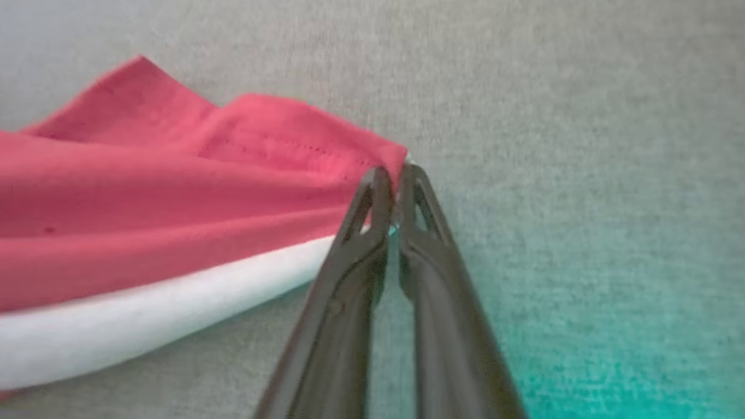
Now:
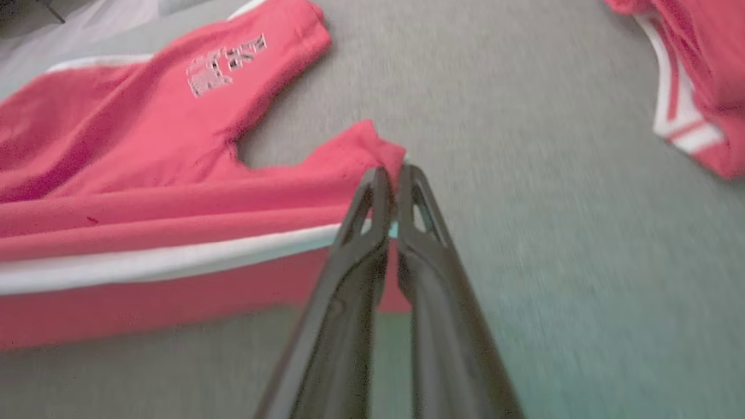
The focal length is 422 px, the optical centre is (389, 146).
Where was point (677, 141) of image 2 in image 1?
out of view
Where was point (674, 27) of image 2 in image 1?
out of view
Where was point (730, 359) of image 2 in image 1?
out of view
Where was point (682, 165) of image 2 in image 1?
out of view
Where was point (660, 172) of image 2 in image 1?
out of view
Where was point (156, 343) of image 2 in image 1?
out of view
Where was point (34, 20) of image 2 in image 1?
out of view
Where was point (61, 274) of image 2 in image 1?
out of view
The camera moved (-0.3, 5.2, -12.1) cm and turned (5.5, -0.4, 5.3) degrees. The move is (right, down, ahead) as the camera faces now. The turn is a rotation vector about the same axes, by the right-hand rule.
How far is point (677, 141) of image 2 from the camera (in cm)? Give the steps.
Same point in image 1: out of view, so can't triangulate
Depth ~ 17.1 cm
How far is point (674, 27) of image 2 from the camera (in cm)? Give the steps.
Same point in image 1: out of view, so can't triangulate
Depth ~ 17.8 cm
